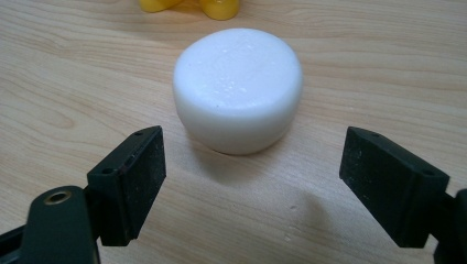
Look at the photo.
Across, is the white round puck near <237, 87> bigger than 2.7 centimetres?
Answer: Yep.
